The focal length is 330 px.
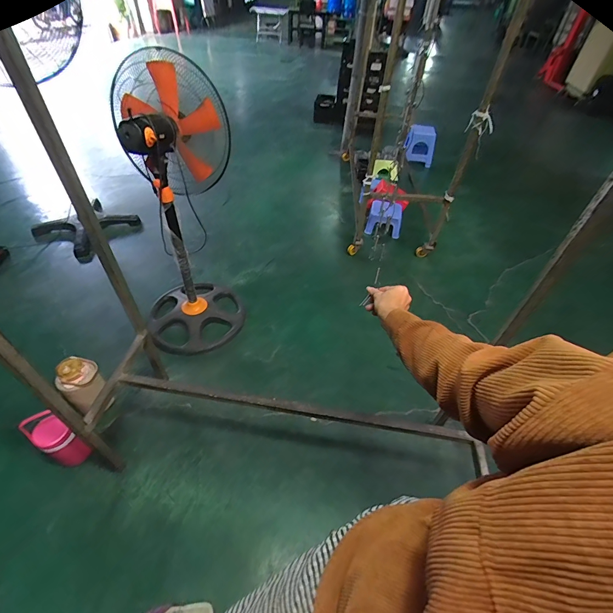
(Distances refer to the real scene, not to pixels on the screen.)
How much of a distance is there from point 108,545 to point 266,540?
500 mm

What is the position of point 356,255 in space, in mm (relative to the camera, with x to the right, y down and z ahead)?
(335, -346, 2254)

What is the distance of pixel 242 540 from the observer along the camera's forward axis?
1070 millimetres

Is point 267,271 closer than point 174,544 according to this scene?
No

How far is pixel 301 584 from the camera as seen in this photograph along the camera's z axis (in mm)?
449

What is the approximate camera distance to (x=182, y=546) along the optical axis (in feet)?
3.536

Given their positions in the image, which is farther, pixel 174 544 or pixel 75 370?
pixel 75 370

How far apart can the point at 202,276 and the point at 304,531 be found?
57.44 inches

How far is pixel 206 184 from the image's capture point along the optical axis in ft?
4.447

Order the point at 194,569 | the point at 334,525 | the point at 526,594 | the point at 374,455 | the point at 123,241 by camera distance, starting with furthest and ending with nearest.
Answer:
the point at 123,241 → the point at 374,455 → the point at 334,525 → the point at 194,569 → the point at 526,594

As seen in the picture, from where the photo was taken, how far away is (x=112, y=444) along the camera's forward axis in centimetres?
125.1

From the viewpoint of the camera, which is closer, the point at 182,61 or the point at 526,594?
the point at 526,594

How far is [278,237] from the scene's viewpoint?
92.98 inches

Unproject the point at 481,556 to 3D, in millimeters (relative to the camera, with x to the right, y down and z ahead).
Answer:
(107, 153, 204)

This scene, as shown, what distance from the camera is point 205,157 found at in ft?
4.240

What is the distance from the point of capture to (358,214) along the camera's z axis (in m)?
2.178

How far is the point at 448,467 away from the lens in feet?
4.089

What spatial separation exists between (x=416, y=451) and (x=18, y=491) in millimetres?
1418

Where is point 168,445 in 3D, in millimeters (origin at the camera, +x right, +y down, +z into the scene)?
(-535, 537, 1292)

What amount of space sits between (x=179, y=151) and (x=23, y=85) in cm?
63.2

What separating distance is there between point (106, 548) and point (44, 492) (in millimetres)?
298

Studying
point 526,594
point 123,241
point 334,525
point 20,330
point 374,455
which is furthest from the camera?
point 123,241

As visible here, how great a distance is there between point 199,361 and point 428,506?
1.349 meters
